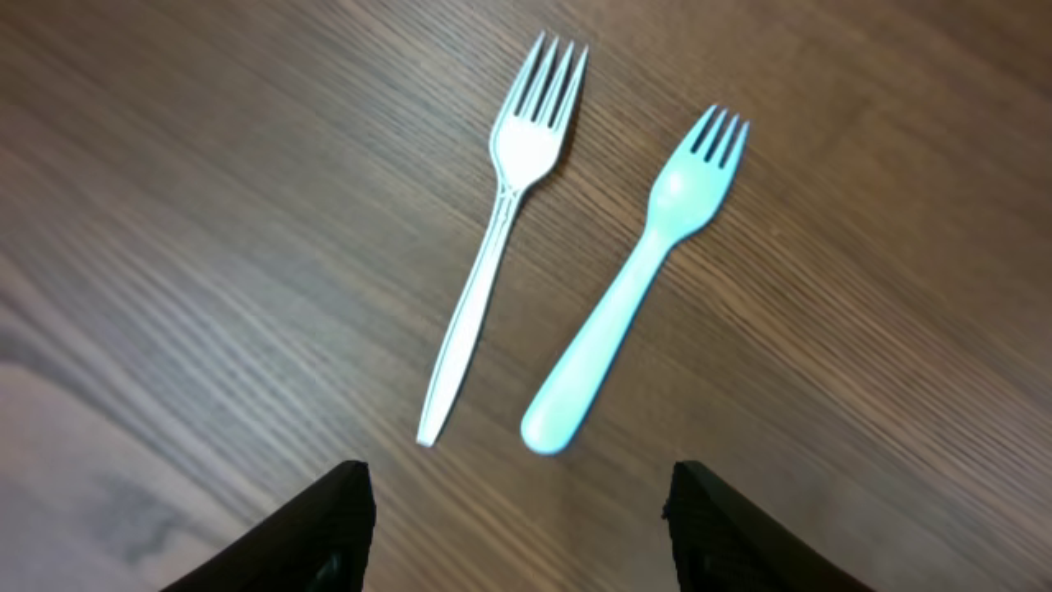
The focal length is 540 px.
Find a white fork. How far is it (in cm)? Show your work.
Position in the image: (531, 124)
Opposite edges: (422, 442), (556, 52)
Span in pixels = √((556 - 422)² + (442 - 52)²) = 412 px
True span ≈ 17.5 cm
Distance = focal length × true span / span in pixels = 540 × 17.5 / 412 = 22.9 cm
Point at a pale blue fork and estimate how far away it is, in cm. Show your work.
Position in the image: (696, 178)
Opposite edges: (529, 446), (736, 115)
Span in pixels = √((736 - 529)² + (446 - 115)²) = 390 px
True span ≈ 16.0 cm
Distance = focal length × true span / span in pixels = 540 × 16.0 / 390 = 22.2 cm
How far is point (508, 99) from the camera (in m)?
0.209
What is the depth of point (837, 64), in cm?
20.7
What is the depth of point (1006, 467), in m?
0.218
